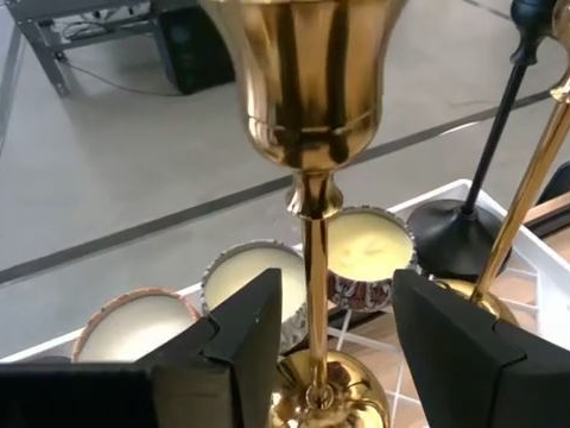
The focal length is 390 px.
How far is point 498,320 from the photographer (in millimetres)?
71

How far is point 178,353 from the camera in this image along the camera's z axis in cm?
6.1

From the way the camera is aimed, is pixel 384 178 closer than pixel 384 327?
No

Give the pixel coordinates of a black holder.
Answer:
(498, 132)

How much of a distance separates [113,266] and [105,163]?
70.9 centimetres

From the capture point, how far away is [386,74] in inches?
97.03

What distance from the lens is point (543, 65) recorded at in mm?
2403

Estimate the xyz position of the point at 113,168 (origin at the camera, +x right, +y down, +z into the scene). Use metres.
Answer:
(-0.863, -0.231, 1.979)

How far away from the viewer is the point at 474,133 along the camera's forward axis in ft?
6.458

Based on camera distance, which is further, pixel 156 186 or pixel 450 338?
pixel 156 186

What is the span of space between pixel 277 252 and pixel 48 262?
65.78 inches

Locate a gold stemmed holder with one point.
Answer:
(306,71)

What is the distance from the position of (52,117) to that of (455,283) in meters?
2.670

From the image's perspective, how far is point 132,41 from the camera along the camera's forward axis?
3.018 metres

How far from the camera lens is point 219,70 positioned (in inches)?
94.59

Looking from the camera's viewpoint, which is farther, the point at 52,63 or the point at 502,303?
the point at 52,63

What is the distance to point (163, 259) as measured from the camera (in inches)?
60.86

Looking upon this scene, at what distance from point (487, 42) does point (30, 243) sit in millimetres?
3043

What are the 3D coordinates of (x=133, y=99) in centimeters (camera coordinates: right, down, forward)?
(-94.0, -71.4, 244.0)
